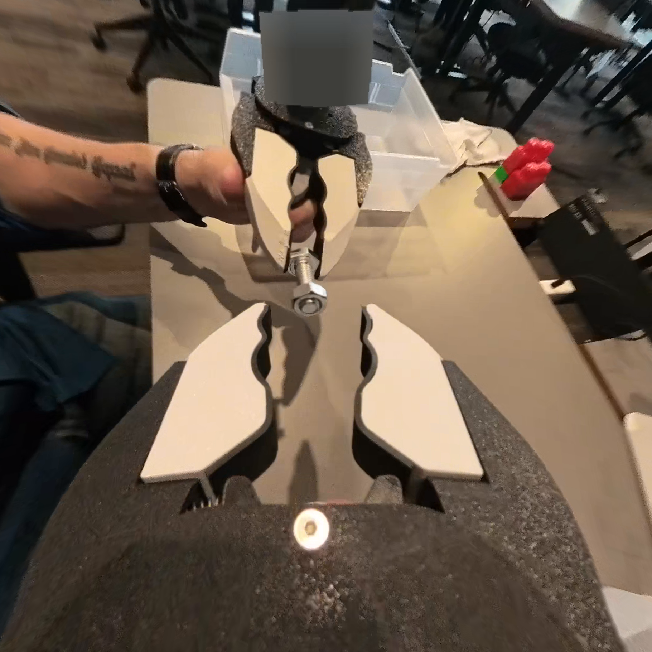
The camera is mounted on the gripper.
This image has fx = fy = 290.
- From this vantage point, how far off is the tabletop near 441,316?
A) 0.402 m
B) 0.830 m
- A
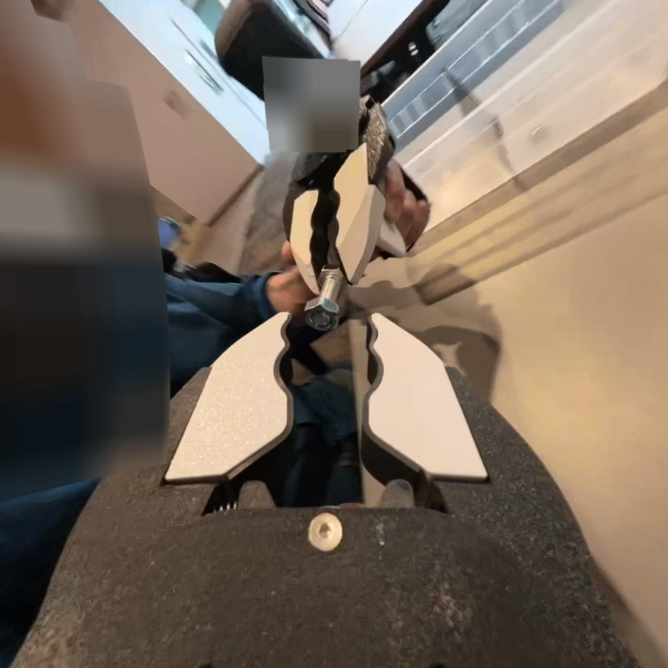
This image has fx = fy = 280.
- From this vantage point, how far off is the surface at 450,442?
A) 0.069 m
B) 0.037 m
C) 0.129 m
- A
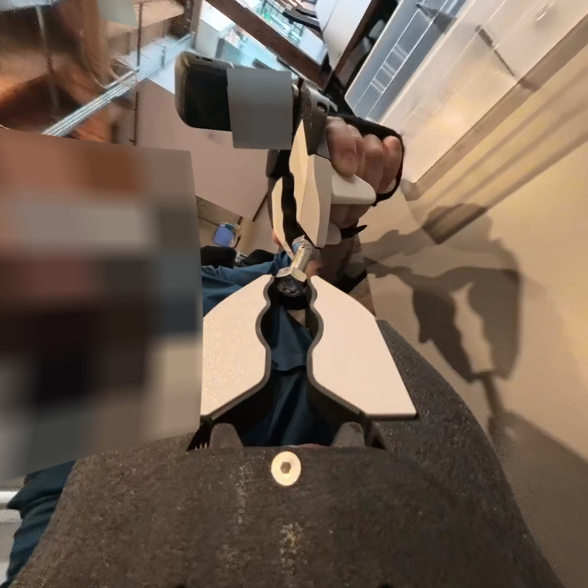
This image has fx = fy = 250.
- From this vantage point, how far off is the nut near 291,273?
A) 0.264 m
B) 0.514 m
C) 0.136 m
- C
